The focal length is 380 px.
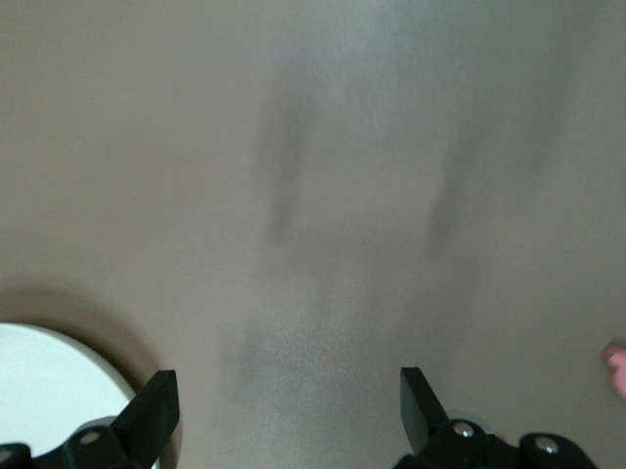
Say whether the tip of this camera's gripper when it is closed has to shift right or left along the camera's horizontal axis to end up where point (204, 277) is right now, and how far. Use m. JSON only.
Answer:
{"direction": "left", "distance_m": 0.061}

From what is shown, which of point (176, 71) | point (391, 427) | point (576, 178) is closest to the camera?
point (576, 178)

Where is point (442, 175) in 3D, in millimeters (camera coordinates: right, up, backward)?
(72, 34, -213)

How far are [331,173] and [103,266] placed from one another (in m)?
0.17

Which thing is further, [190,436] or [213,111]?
[190,436]

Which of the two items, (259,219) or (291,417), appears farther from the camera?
(291,417)

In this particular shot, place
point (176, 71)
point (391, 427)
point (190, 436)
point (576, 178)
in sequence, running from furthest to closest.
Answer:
point (190, 436)
point (391, 427)
point (176, 71)
point (576, 178)

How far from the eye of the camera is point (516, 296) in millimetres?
219

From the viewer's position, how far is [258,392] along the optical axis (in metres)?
0.26

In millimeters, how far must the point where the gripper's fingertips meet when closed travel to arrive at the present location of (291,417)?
112

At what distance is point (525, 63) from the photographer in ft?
0.64

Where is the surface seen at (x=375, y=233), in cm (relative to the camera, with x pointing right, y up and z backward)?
(3.6, 0.2, -22.5)

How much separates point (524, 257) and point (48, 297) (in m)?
0.32

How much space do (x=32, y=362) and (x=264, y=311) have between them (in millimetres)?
166

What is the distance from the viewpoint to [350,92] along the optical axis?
212 mm

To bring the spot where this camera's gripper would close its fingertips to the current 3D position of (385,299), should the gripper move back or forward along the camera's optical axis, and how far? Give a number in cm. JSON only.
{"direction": "forward", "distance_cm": 6.7}

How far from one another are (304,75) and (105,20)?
0.13m

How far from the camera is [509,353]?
0.23 m

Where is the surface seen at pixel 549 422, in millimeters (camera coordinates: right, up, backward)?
(143, -114, -229)

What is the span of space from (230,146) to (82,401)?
0.20 m

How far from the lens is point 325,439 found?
25.4 centimetres

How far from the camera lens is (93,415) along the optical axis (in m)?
0.26

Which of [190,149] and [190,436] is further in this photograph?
[190,436]

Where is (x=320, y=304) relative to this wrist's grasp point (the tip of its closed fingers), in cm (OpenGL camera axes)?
(1.4, 1.7, -7.4)

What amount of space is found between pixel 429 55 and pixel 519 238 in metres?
0.11

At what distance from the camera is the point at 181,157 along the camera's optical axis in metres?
0.23

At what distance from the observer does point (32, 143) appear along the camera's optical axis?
0.25 m
